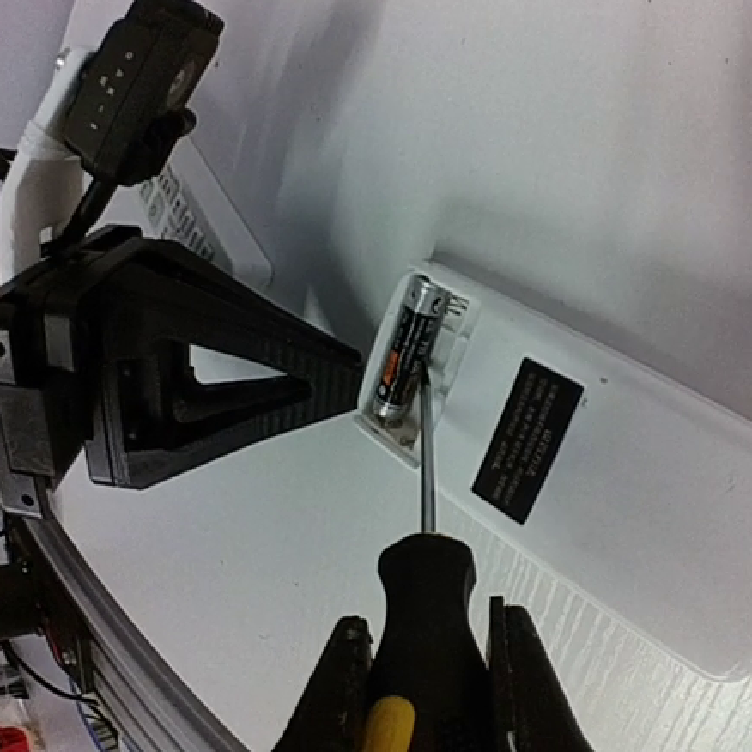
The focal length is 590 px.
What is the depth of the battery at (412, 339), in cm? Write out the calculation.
Real size ~ 4.3 cm
Endpoints: (386, 424), (431, 282)
Size in pixels = sqrt((431 - 386)**2 + (424 - 282)**2) = 149 px
Distance from the camera = focal length * real size / size in pixels = 590 * 4.3 / 149 = 17.0 cm
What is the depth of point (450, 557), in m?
0.099
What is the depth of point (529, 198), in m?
0.155
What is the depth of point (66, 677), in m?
0.407
